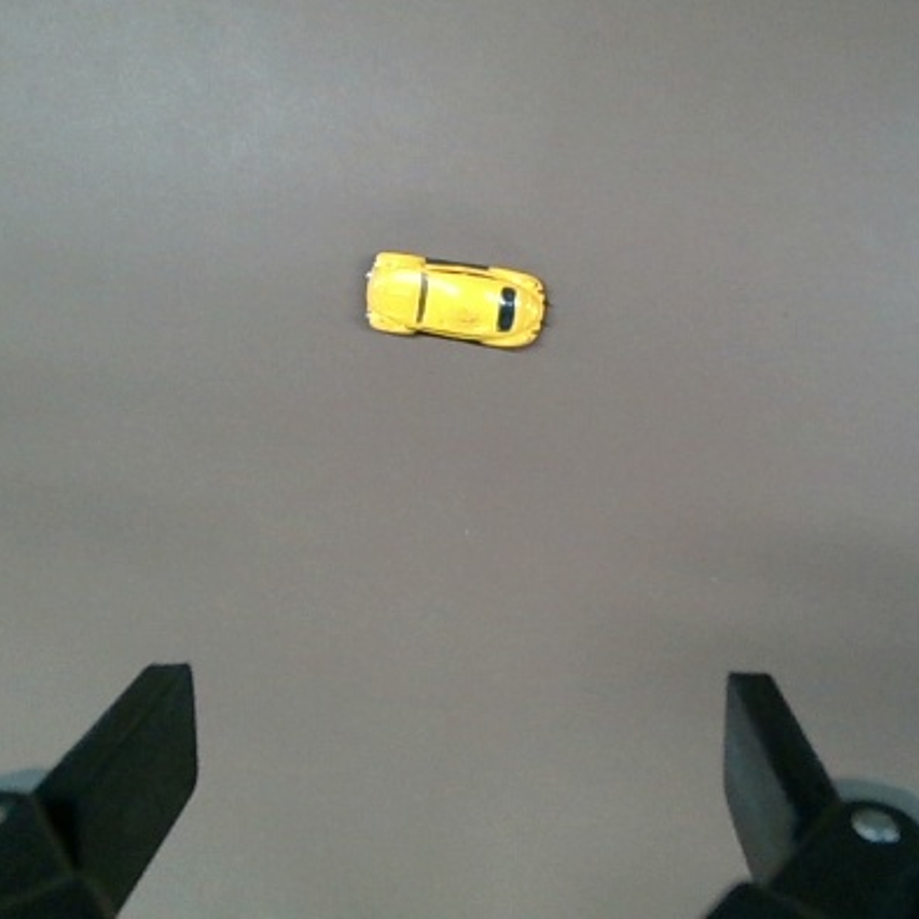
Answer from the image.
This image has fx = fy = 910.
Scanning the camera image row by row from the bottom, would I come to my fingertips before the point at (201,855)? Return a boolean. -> false
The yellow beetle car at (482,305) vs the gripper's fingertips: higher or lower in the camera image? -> higher
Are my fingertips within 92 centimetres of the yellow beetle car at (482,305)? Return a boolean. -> true
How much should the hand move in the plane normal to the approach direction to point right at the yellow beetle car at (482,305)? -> 1.2 centimetres left; 5.0 centimetres up
